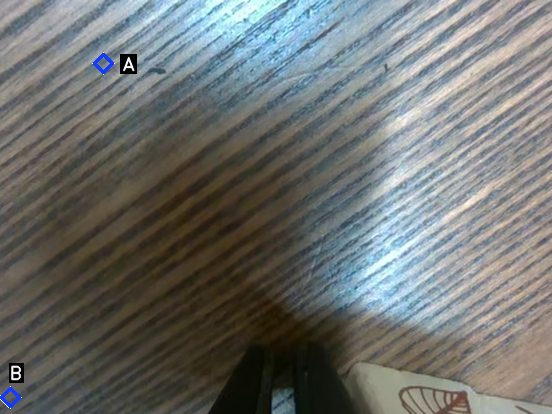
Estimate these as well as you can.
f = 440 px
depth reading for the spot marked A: 82 mm
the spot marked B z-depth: 94 mm
